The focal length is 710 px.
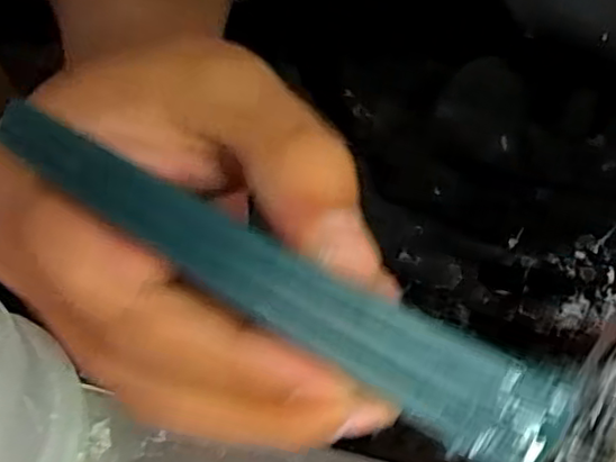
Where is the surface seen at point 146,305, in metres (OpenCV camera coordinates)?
(-0.031, 0.015, 0.141)

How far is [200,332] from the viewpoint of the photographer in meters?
0.141

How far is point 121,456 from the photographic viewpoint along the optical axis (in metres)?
0.255

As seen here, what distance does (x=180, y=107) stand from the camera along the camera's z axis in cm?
16.9

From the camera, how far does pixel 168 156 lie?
16.8 centimetres

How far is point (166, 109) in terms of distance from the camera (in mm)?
169

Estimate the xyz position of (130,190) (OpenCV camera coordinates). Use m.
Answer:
(-0.033, -0.007, 0.139)

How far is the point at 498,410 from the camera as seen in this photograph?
137 mm

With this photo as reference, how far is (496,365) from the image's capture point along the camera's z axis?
0.450ft

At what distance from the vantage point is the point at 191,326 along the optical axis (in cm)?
14.1

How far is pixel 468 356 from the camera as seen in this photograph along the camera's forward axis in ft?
0.455

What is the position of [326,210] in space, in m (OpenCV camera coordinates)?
(0.004, -0.004, 0.150)
